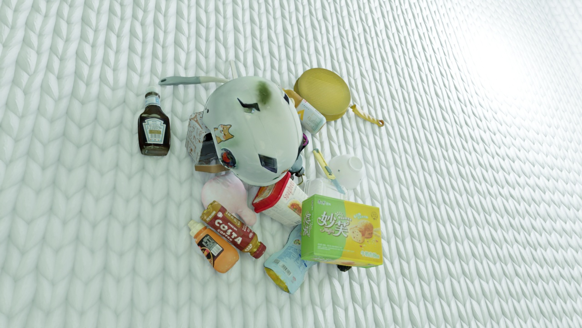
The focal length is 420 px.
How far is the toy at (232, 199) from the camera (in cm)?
106.7
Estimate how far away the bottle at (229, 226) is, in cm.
101.2
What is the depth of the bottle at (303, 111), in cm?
131.0
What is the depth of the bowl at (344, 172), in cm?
129.5
